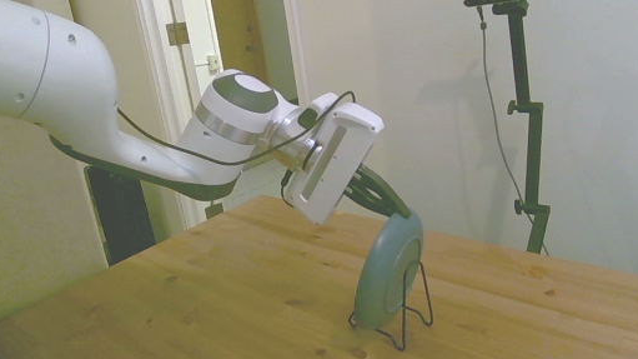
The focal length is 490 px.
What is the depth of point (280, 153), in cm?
71.9
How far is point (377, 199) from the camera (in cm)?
71.9
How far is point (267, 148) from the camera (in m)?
0.734
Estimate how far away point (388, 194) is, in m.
0.711
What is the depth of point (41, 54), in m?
0.446
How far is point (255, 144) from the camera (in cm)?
68.1
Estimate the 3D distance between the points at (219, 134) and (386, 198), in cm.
25.2
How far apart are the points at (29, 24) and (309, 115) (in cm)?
35.2
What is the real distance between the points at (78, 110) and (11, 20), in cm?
9.8
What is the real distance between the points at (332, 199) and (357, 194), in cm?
4.0
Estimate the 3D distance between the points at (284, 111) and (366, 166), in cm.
14.5
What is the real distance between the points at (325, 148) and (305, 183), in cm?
7.1
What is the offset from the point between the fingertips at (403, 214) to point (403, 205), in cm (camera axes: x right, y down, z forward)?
0.0, -1.3, -0.1
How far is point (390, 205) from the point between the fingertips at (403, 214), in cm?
2.6
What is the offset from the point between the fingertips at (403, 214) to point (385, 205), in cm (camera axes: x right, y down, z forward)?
-2.7, -1.3, 0.0
